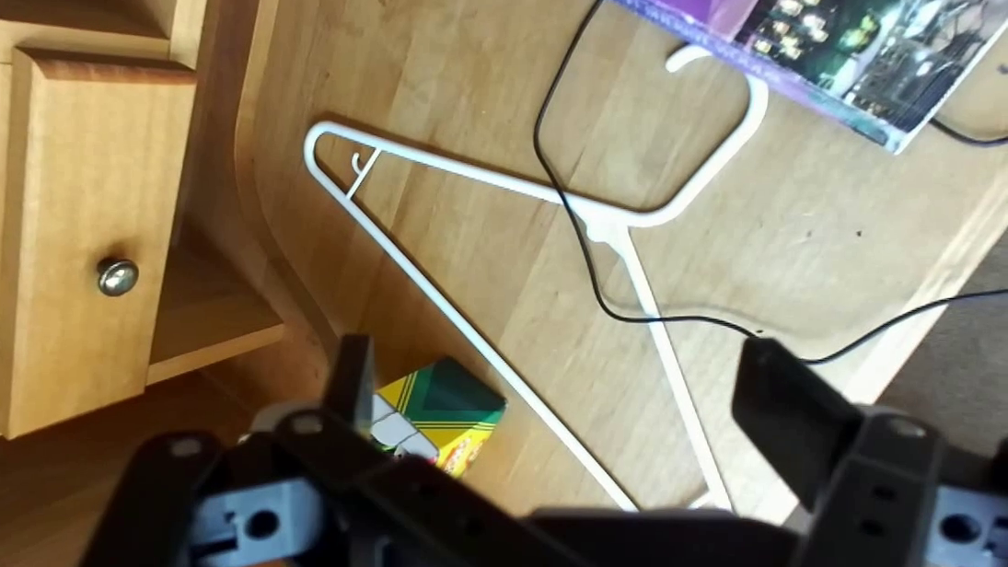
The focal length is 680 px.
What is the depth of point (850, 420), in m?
0.12
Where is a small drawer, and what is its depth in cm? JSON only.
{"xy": [98, 106], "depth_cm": 30.9}
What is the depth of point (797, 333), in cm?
34.5
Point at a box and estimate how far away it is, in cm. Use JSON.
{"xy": [437, 410], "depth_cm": 43.1}
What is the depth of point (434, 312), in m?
0.48
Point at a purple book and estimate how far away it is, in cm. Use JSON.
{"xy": [863, 29], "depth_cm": 29.5}
